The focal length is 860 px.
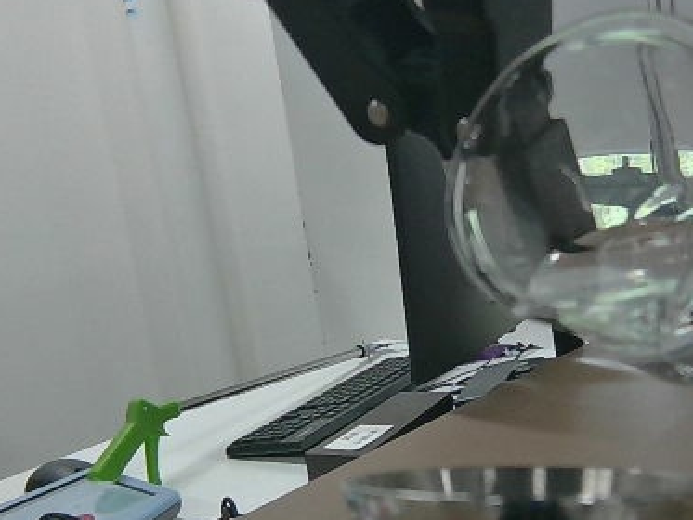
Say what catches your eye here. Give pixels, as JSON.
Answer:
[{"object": "beaker", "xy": [634, 207]}]

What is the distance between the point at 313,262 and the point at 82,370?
81.5cm

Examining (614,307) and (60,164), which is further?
(60,164)

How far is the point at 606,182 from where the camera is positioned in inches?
5.81

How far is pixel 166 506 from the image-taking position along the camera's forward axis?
1.001 meters

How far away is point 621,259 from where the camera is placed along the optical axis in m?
0.149

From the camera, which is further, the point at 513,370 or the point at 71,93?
the point at 71,93

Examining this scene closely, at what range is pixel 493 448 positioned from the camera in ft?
2.620

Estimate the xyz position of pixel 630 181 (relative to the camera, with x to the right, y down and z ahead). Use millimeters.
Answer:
(49, -14, 146)

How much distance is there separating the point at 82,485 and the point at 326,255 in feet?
4.694

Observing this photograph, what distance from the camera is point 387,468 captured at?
79.6 cm

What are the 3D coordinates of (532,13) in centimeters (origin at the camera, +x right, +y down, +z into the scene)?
(3.6, -4.8, 16.8)

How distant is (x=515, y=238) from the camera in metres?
0.154

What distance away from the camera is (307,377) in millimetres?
1594

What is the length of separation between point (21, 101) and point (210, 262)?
0.690m

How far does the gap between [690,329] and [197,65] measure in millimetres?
2513

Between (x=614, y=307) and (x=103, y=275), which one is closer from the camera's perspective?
(x=614, y=307)

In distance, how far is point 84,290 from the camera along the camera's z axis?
2714mm
